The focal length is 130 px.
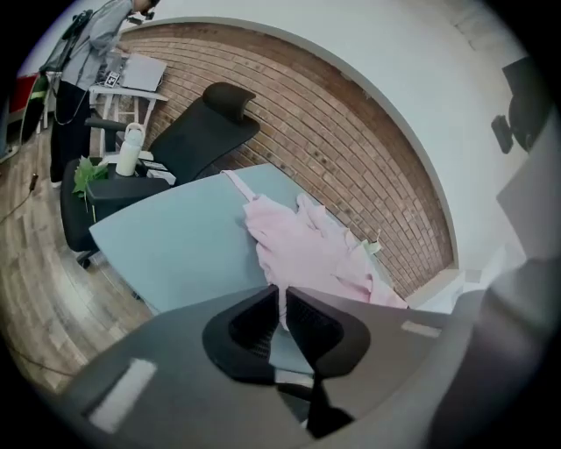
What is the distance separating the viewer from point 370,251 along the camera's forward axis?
32.16 inches

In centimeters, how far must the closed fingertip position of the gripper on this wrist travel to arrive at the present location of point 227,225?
14.1

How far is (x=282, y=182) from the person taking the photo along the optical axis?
569mm

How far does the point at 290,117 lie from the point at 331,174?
40.5 centimetres

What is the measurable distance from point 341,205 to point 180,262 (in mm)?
866

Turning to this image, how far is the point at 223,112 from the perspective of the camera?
526 millimetres

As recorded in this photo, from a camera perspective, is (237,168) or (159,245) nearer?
(159,245)

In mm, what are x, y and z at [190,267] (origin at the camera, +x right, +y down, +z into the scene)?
(-98, 49, 127)

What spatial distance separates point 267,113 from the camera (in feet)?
2.054

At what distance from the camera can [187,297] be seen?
0.104m

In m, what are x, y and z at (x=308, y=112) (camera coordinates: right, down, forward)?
(0.164, -0.607, 0.594)

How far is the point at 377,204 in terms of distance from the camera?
0.754m

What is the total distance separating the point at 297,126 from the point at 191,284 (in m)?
0.823

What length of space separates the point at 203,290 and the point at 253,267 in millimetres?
75

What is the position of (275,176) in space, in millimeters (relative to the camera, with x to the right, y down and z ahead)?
(-16, -210, 580)

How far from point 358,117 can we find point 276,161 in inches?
21.37

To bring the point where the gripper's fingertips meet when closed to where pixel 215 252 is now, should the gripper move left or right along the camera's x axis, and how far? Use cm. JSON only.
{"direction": "left", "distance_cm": 9.1}

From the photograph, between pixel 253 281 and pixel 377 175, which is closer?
pixel 253 281

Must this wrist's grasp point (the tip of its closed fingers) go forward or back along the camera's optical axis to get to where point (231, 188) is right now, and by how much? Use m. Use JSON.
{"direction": "forward", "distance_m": 0.177}

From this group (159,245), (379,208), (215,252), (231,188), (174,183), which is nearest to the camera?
(159,245)

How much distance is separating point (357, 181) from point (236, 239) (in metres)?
0.802

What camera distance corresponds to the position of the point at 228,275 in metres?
0.150

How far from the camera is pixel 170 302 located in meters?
0.091

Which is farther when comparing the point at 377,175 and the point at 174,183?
the point at 377,175

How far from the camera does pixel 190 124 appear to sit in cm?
52.5

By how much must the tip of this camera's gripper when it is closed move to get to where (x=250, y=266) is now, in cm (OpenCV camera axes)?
(-4.9, 0.7, 6.8)

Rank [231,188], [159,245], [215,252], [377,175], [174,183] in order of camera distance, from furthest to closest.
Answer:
[377,175] > [174,183] > [231,188] > [215,252] > [159,245]
